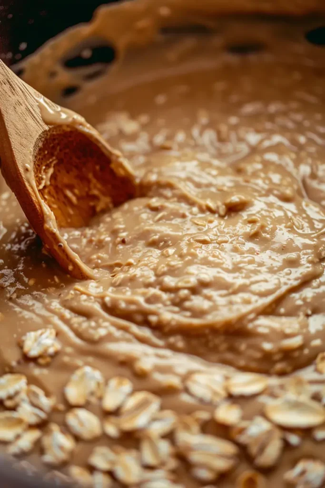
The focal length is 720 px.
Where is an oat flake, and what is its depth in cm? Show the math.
Pixel: (208, 451)
Edge pixels: (178, 441), (237, 461)
Size in the image = √((237 − 178)² + (461 − 441)²) = 62 px
Physical size ≈ 1.1 cm
Distance = focal length × physical size / size in the image = 720 × 1.1 / 62 = 12.8 cm
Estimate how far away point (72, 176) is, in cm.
16.7
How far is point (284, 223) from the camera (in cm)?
15.7
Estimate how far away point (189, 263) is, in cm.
14.7
